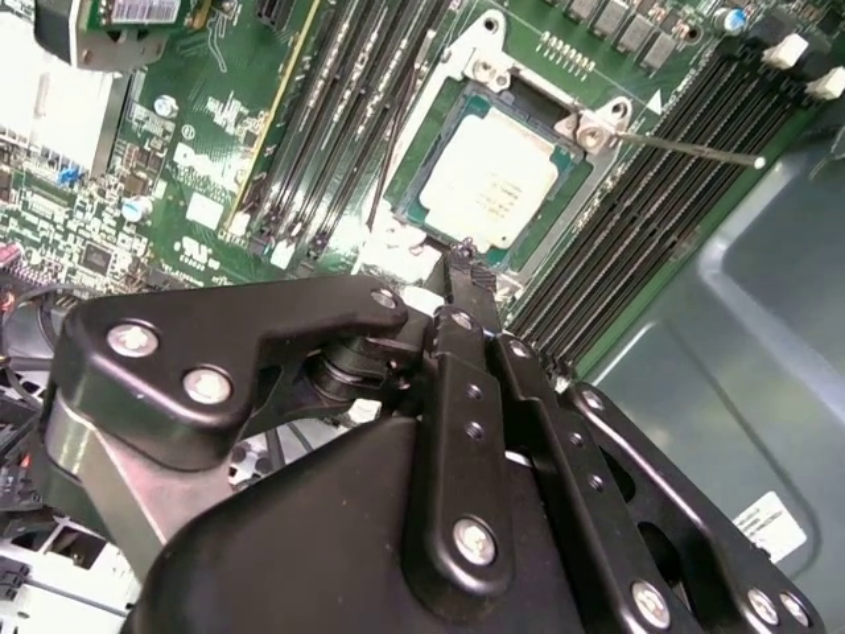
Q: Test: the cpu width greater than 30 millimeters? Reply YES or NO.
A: YES
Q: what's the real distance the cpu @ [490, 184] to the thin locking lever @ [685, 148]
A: About 69 millimeters
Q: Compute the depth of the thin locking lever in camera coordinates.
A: About 152 millimeters
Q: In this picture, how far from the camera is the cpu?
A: About 199 millimeters
